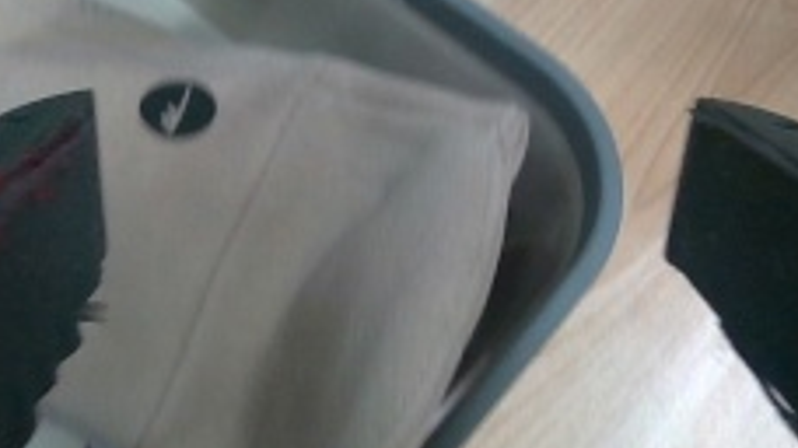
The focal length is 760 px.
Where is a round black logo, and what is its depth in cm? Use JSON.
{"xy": [176, 106], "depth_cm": 16.0}
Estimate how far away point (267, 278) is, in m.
0.15
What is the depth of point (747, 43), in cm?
27.8
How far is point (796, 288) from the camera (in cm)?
7.8
